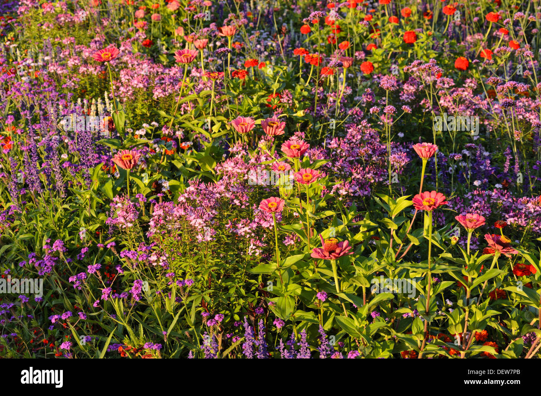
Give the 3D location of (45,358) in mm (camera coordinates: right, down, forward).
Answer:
(-1355, 968, 2846)

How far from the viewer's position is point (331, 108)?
16.0ft

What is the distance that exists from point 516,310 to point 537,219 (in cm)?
90

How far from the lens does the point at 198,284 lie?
298cm

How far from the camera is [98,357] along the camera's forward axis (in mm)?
2814

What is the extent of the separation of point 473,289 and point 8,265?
3.28 m

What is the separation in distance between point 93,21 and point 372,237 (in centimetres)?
573

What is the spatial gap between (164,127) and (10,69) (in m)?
2.80

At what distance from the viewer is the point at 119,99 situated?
5.06 m

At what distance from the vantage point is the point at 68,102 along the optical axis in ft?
17.0

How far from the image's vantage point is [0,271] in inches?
138

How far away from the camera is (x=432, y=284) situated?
2.90 m

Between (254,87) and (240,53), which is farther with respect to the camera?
(240,53)

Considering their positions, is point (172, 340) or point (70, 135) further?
point (70, 135)

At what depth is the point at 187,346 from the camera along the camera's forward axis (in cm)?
287

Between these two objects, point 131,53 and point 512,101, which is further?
point 131,53

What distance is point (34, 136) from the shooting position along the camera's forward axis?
4.50 meters

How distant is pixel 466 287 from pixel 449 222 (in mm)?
1342

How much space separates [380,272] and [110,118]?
2925 mm

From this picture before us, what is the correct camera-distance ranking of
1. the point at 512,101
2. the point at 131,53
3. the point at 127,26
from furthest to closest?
the point at 127,26, the point at 131,53, the point at 512,101

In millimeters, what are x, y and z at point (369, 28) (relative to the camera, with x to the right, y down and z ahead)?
(1509, -2569, 7180)

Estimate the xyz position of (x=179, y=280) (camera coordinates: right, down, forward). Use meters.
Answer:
(-0.56, 0.51, 2.93)

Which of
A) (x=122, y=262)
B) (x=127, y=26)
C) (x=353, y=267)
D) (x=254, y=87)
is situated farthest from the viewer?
(x=127, y=26)
